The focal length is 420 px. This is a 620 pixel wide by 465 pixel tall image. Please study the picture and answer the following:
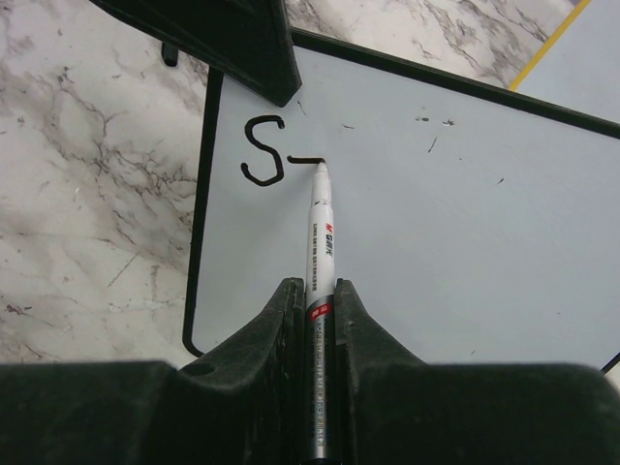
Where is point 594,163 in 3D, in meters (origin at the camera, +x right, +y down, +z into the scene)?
(0.139, -0.034, 0.195)

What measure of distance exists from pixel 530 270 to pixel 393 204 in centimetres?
9.6

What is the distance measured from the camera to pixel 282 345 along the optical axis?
9.1 cm

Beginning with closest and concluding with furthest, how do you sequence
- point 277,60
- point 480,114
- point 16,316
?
point 277,60, point 480,114, point 16,316

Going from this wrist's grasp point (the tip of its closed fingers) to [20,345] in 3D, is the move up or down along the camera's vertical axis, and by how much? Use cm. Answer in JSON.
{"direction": "down", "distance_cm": 5.3}

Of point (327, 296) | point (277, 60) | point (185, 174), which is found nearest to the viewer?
point (327, 296)

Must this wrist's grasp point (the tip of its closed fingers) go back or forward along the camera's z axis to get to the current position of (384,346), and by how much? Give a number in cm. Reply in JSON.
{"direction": "back", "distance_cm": 6.3}

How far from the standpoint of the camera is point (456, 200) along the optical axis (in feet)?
0.693

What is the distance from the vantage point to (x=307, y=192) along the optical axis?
0.210m

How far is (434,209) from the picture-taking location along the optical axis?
215mm

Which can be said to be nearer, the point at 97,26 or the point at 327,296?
the point at 327,296

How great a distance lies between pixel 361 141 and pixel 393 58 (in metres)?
0.040

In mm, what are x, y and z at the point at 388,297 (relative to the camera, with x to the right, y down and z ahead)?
(48, 39, 251)

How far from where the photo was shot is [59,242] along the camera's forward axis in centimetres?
30.1

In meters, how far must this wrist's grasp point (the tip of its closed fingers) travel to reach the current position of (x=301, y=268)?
0.090

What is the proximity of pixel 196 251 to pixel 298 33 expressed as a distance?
0.406 ft

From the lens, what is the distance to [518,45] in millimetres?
456

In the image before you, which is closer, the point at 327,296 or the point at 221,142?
the point at 327,296

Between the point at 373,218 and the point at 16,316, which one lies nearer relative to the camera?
the point at 373,218

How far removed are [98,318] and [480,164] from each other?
0.859ft

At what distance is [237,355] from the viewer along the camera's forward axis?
0.268ft

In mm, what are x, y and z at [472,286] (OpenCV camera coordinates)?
(97, 32, 245)

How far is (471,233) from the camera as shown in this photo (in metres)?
0.223

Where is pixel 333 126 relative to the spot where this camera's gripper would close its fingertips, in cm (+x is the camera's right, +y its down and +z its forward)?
(0.7, -6.8, 4.1)

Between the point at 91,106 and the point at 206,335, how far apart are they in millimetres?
202

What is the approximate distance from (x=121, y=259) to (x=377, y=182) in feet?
0.654

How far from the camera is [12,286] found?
0.288 m
